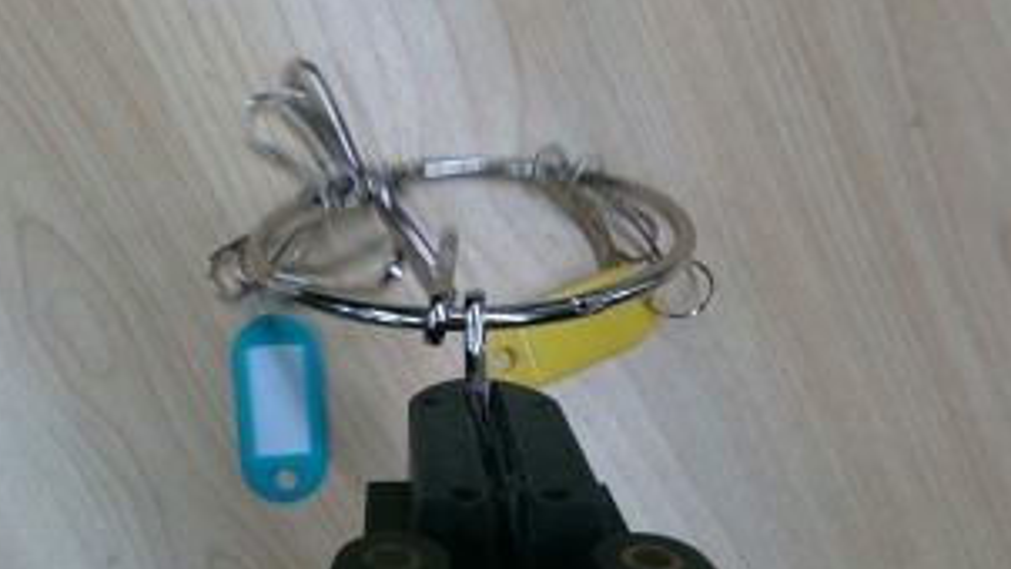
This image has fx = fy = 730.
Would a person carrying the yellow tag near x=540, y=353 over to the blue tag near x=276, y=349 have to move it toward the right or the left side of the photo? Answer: left
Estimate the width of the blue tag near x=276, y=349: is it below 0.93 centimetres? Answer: no
